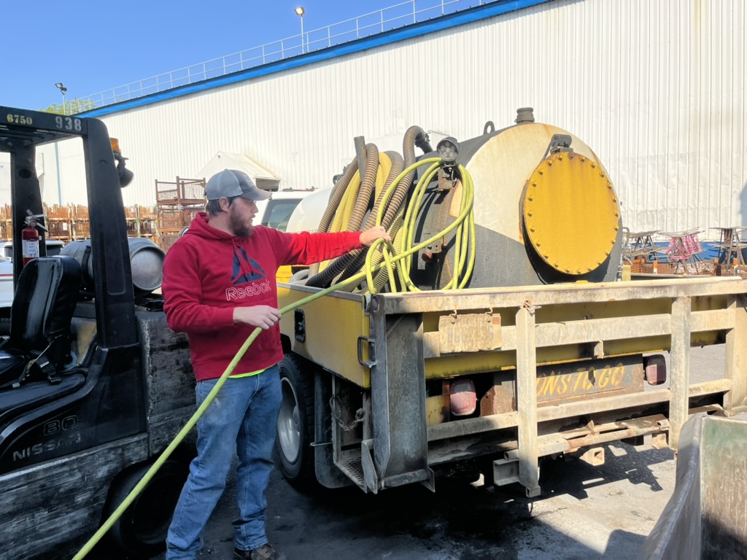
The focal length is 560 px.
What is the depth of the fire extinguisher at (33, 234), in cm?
340.8
